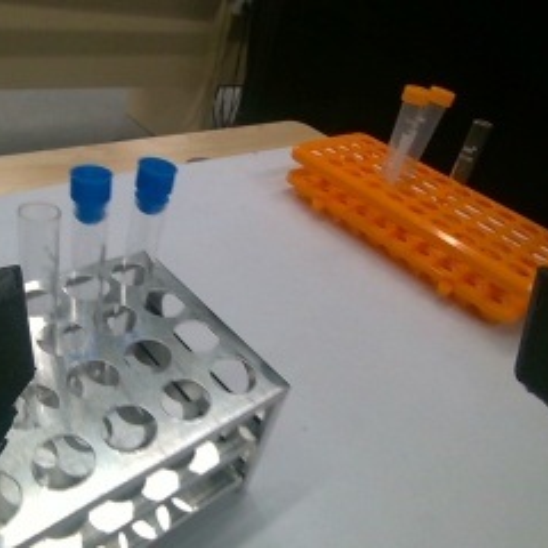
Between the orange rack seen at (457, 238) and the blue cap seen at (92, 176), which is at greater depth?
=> The orange rack sits farther back.
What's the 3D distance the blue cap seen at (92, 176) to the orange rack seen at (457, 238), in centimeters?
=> roughly 30.6 centimeters
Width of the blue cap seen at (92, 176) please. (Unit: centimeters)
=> 1.4 centimeters
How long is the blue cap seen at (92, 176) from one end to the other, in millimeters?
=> 22 millimeters, roughly.
